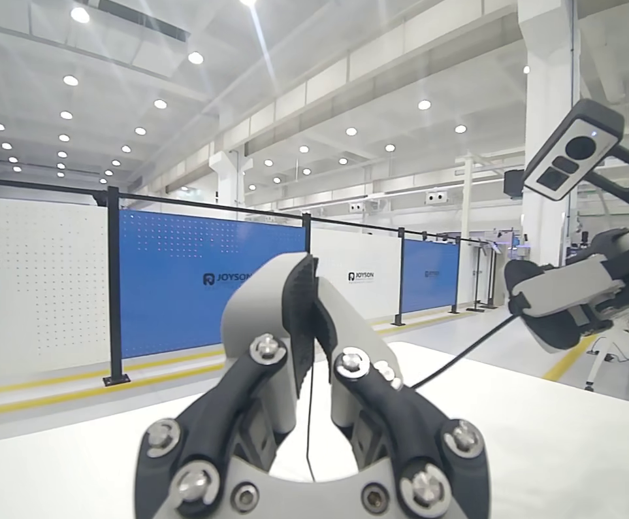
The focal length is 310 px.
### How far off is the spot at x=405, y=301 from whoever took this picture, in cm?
357.9

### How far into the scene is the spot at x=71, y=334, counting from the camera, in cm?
166.7

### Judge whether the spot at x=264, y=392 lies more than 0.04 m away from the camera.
Yes

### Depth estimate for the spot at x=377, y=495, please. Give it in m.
0.055

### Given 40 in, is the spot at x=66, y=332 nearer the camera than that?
No

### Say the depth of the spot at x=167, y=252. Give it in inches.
81.6

